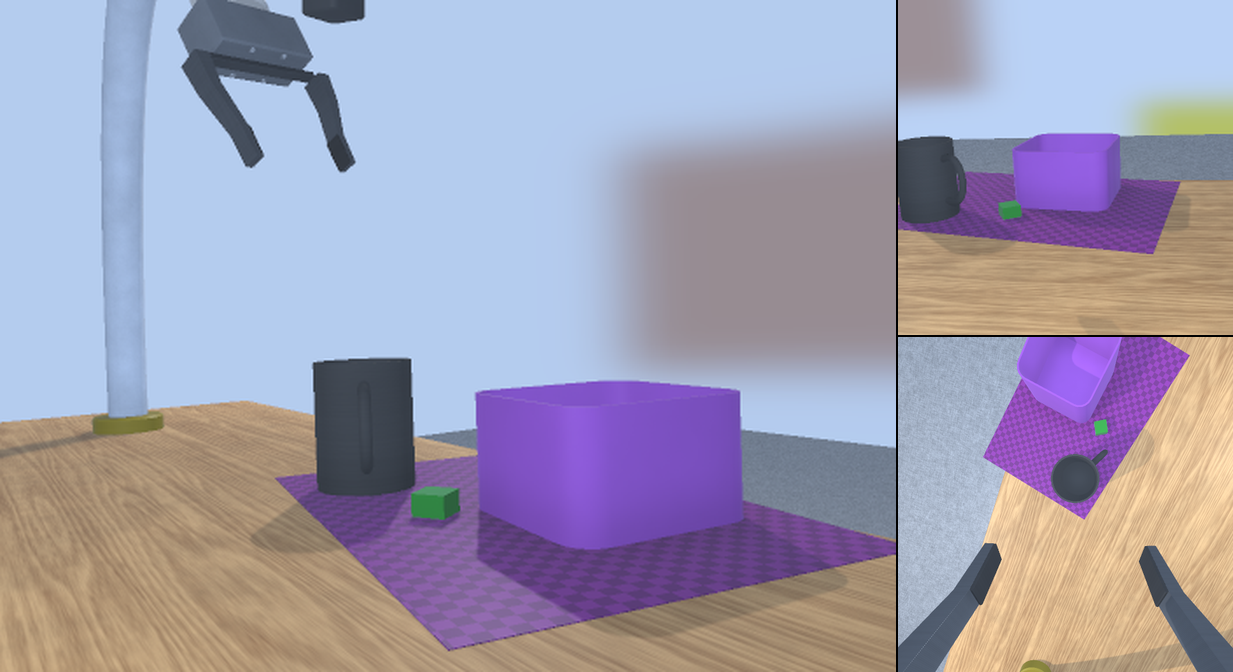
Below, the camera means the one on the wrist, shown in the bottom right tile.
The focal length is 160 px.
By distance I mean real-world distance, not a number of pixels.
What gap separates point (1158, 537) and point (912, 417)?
65.57 inches

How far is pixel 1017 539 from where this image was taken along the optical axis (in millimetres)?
415

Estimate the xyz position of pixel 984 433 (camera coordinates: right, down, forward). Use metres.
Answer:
(-0.544, -0.485, 1.132)

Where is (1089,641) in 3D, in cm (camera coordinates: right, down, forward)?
(6.5, 35.6, 43.4)

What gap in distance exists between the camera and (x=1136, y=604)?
39.9 centimetres

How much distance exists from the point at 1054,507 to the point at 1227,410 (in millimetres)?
412

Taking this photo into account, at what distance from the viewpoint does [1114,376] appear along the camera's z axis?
0.323m

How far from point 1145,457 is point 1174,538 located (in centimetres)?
19.6

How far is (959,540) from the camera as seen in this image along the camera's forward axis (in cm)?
129.6

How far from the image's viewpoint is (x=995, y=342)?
1.025 m

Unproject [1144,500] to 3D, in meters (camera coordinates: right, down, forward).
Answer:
(0.178, -0.009, 0.356)

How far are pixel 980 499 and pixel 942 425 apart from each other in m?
0.562

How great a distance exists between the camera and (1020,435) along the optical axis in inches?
14.59

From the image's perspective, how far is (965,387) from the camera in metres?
1.098

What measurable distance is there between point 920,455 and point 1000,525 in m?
1.254

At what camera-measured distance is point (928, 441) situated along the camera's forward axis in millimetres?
1198

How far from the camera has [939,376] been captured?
3.642 feet
